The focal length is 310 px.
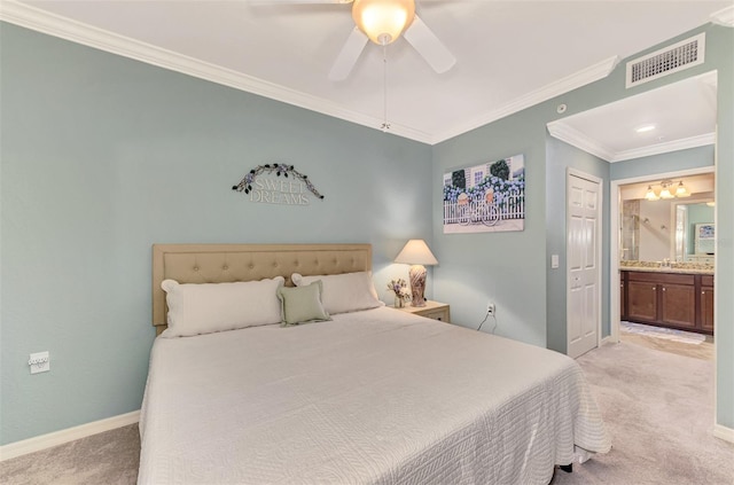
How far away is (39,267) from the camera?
1939 millimetres

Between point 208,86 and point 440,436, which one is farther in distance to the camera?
point 208,86

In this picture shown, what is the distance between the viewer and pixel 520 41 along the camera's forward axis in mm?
2164

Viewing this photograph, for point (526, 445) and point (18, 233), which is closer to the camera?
point (526, 445)

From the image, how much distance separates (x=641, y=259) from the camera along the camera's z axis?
5254mm

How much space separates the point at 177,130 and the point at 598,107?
3371mm

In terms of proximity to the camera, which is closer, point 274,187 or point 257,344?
point 257,344

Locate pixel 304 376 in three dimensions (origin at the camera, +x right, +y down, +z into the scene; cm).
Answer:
(-29, 63, 145)

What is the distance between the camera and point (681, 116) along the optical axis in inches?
108

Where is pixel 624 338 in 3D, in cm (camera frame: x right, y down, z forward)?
(341, 128, 407)

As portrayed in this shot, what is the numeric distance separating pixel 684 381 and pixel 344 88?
4049 mm

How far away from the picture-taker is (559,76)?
2.62 m

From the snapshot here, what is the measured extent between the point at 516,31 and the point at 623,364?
3.35 metres

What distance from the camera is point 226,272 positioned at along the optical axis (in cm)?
253

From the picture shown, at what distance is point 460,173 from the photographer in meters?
3.67

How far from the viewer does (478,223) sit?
3.48m

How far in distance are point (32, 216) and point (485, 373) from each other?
2.80 m

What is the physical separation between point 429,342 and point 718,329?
1.91m

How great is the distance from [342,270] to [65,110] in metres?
2.37

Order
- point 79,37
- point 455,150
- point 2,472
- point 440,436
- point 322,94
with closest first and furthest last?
point 440,436, point 2,472, point 79,37, point 322,94, point 455,150

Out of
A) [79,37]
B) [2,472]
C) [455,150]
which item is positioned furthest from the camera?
[455,150]

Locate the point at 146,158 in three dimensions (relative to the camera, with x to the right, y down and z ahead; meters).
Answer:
(-1.61, -0.61, 2.25)

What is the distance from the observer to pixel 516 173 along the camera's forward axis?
3133 millimetres
